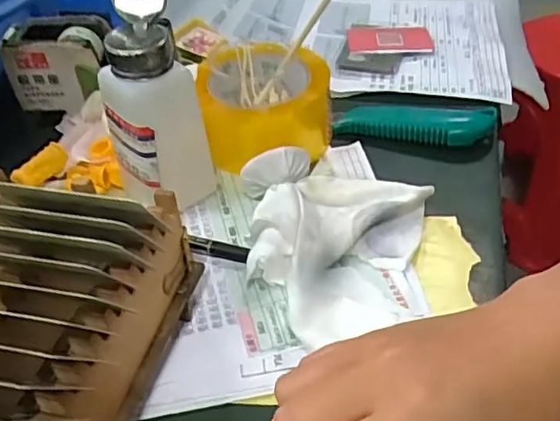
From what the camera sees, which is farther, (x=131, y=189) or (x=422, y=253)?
(x=131, y=189)

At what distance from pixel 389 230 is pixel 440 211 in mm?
48

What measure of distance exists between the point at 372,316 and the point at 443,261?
8.1 cm

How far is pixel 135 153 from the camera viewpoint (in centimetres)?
40.2

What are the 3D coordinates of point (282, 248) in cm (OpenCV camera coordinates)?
(0.2, 2.5, 39.0)

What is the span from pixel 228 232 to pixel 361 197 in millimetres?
97

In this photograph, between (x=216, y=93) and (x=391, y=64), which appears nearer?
(x=216, y=93)

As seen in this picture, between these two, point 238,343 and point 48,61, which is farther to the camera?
point 48,61

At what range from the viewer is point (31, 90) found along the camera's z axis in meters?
0.509

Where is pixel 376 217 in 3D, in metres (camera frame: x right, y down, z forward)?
(0.065, 0.005, 0.400)

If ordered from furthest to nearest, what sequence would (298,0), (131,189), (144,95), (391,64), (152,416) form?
(298,0) > (391,64) > (131,189) > (144,95) > (152,416)

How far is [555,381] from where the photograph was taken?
0.233m

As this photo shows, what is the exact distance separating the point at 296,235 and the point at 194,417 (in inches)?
5.28

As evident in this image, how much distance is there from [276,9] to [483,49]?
22.0 cm

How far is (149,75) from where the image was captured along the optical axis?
1.244ft

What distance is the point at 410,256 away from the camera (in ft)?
1.265

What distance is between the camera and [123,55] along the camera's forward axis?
0.369 metres

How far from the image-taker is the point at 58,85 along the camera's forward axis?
504mm

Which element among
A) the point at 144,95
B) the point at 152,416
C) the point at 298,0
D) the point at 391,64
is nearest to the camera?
the point at 152,416

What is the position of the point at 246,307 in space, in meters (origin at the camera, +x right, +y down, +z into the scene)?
(-0.020, 0.060, 0.373)

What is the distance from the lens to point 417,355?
23.1 cm

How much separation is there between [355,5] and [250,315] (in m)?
0.448

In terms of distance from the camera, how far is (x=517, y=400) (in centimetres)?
22.6
